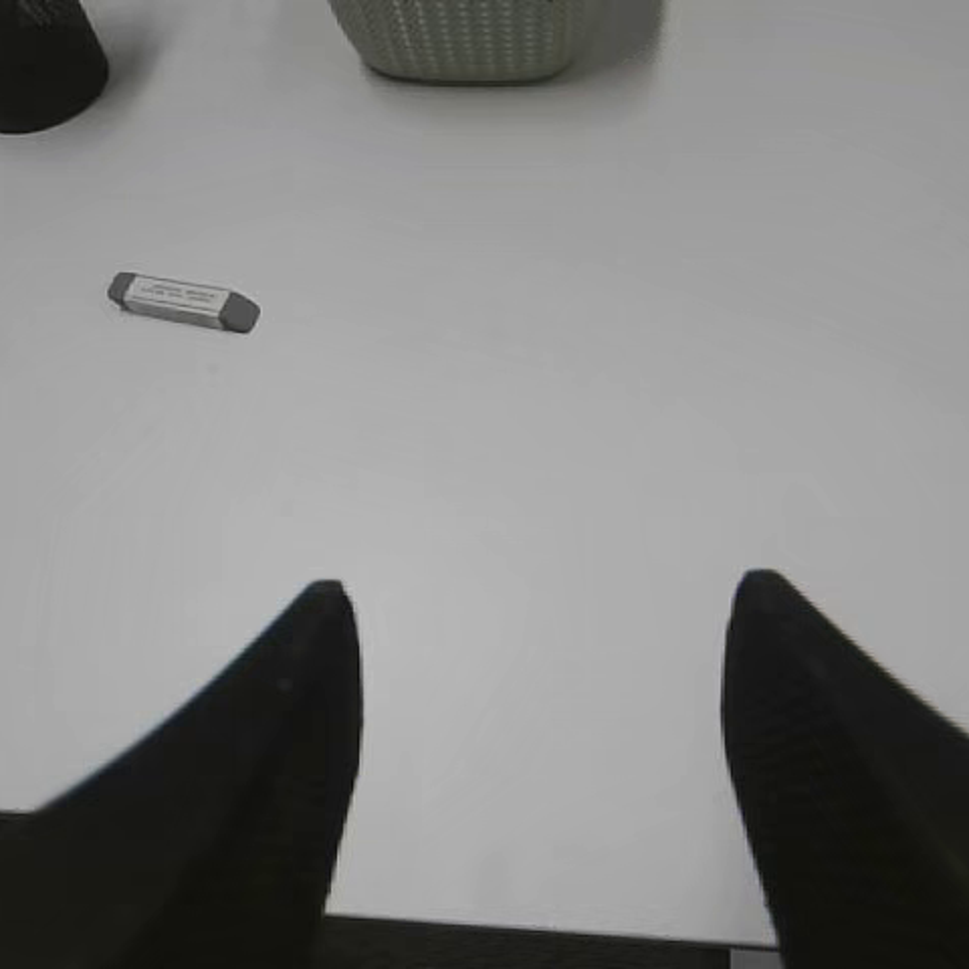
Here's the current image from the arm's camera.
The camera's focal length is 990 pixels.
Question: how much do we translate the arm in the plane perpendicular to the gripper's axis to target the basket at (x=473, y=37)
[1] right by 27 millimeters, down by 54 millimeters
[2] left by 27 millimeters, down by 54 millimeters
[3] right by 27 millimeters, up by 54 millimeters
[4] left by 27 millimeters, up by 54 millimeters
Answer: [4] left by 27 millimeters, up by 54 millimeters

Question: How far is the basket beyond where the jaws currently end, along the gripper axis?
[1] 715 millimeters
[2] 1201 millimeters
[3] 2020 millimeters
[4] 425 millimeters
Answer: [4] 425 millimeters

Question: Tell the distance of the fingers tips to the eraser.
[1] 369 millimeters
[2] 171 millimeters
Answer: [1] 369 millimeters

